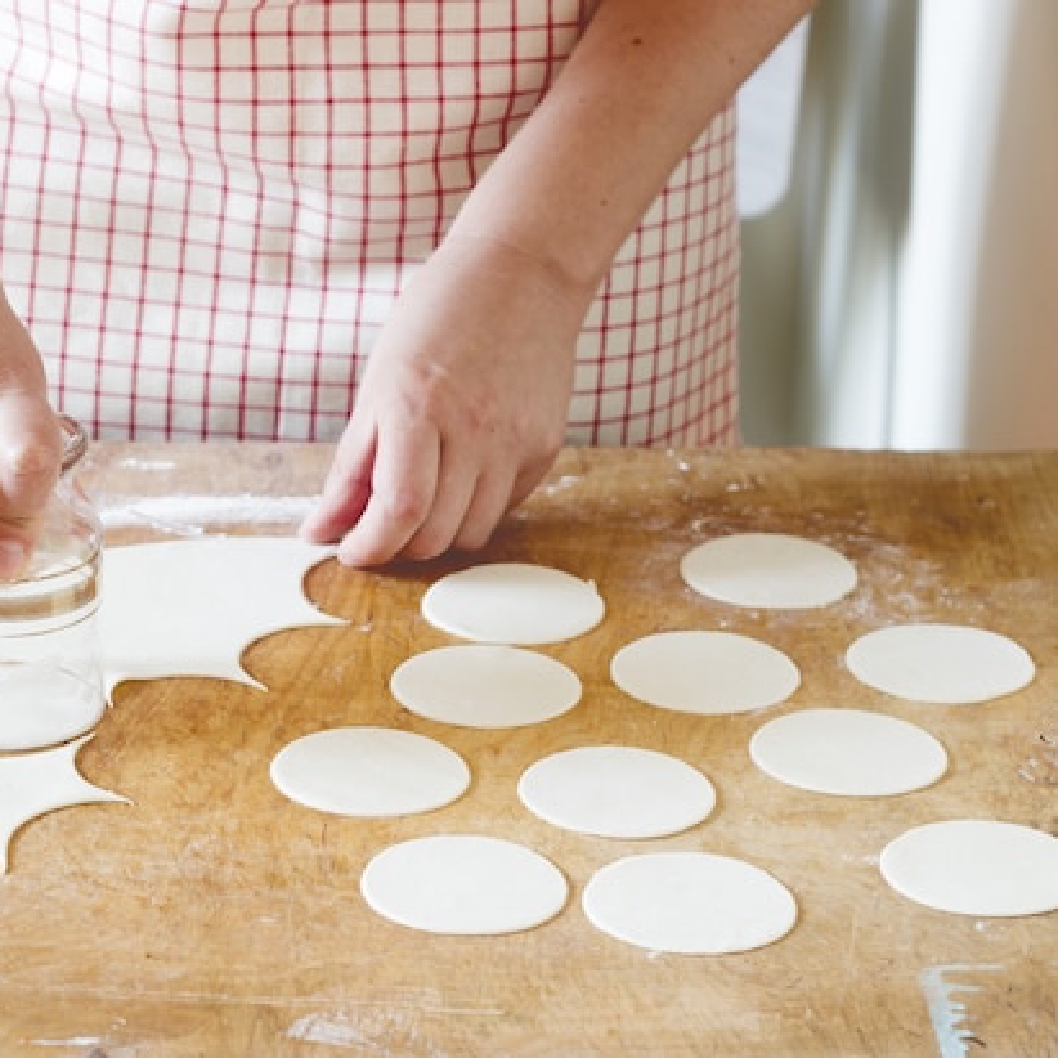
Q: Tell me how far into the scene the cut-out dough round at pixel x=464, y=886 sits, measured from the camera. Use m. No need to be exact.
A: Close to 1.1 m.
Q: distance from camera to the point at x=498, y=608, in m? No need to be exact.
A: 1.3 m.
Q: Where along the depth axis is the point at x=683, y=464, counting from the camera, in m? No need to be exact.
A: 1.5 m.
Q: Would the point at x=922, y=547 be more than 1.8 m from the camera in this shot? (yes/no)
A: No.
Q: How far is the point at x=256, y=850 from where the picture was taken, in m? No need to be exact.
A: Around 1.2 m.
